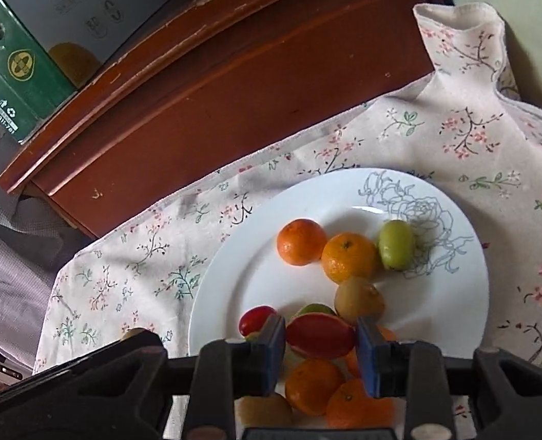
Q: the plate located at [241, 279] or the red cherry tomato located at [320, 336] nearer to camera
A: The red cherry tomato.
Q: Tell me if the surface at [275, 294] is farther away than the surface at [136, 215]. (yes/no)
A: No.
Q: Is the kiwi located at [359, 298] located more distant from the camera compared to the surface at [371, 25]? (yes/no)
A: No.
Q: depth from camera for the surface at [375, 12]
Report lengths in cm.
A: 25.9 cm.
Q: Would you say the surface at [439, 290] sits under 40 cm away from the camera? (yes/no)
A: Yes.
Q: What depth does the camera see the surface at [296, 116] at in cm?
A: 33.3 cm.
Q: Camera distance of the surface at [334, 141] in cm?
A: 33.3 cm.
